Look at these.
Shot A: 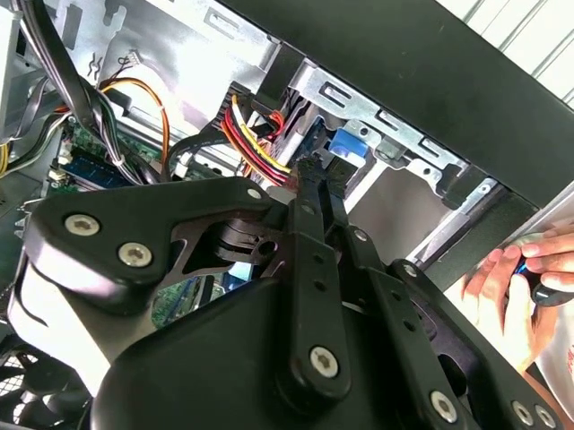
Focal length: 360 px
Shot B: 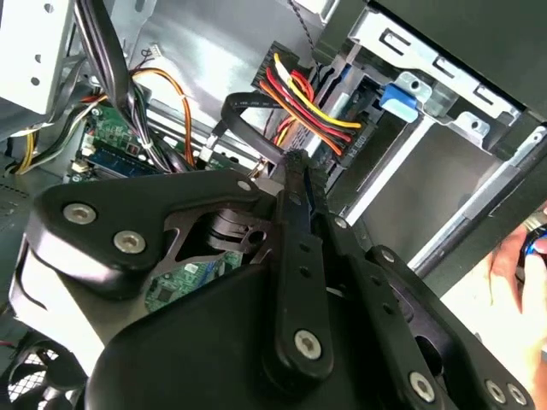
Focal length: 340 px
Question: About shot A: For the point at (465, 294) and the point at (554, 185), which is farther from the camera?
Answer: point at (465, 294)

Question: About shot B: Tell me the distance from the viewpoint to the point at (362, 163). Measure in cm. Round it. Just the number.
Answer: 17

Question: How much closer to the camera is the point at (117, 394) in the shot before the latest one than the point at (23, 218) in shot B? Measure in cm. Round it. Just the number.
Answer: 23

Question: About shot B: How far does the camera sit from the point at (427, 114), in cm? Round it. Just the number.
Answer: 15

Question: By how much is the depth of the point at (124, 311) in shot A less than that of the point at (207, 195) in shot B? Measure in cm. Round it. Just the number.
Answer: 3

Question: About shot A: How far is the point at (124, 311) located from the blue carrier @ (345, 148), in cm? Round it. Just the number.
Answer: 11

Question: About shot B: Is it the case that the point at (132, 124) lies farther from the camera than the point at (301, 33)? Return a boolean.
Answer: False

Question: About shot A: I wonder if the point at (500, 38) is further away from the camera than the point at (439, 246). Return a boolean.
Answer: True

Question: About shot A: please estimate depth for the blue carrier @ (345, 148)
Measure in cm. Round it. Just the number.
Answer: 15

